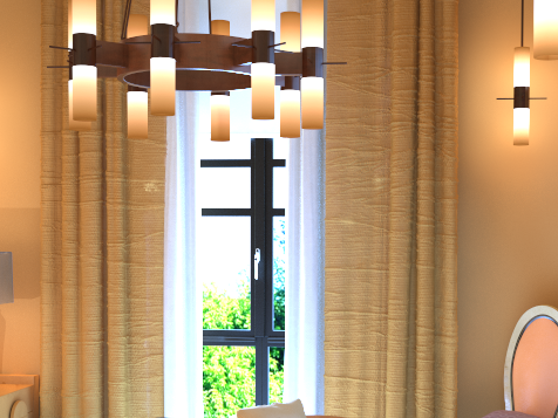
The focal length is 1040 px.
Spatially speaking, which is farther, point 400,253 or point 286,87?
point 400,253

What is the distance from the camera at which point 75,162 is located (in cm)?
612

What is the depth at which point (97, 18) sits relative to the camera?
20.1 ft

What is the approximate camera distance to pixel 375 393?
19.2ft

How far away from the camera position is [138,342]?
608 cm

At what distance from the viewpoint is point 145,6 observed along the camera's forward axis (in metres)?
6.11

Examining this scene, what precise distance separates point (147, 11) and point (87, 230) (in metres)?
1.30

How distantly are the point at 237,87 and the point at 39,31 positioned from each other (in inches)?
91.2

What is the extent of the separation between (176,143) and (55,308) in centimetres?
120

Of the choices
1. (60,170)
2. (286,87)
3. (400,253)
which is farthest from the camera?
(60,170)

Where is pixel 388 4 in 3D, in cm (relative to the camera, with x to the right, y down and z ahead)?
(62, -115, 590)

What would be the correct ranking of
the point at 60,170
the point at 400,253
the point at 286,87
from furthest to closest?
the point at 60,170, the point at 400,253, the point at 286,87

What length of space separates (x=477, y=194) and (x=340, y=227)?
0.81 metres

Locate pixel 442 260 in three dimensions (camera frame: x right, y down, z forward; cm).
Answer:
(92, 29, 580)

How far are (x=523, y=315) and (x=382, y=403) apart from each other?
94cm

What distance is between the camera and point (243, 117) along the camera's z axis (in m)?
6.39

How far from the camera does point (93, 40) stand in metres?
3.97

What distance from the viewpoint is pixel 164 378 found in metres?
6.03

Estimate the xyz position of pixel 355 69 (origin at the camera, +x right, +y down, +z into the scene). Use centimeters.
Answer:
(44, -78, 591)

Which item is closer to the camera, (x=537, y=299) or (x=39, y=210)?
(x=537, y=299)

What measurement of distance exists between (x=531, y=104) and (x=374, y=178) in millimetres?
992

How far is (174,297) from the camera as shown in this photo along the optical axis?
19.8 ft
